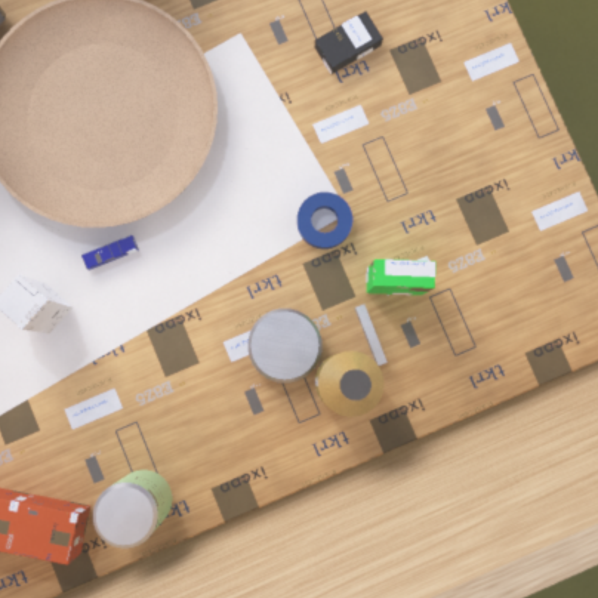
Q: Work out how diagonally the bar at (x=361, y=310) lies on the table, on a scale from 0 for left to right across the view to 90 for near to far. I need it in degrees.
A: 69°
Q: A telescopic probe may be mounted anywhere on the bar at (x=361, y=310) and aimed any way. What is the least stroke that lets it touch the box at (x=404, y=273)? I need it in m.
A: 0.015 metres
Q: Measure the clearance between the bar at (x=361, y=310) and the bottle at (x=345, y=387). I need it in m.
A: 0.010 metres
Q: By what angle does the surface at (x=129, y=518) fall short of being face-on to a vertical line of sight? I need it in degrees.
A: 0°
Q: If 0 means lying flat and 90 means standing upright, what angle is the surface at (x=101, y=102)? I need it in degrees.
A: 0°
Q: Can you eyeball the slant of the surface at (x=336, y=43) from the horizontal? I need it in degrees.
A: 0°
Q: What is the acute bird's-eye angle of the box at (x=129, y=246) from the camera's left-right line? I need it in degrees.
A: 22°
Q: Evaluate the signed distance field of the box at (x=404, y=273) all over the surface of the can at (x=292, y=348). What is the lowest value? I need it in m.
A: 0.072 metres
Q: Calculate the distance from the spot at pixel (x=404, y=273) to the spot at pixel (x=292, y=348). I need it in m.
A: 0.158 metres
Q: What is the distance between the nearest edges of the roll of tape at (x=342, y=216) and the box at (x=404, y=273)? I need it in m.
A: 0.043 metres
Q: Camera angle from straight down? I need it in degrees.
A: 5°
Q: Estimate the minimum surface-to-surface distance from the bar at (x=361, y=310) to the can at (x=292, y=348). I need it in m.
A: 0.050 metres
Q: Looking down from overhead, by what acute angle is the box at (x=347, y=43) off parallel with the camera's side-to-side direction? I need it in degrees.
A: 31°
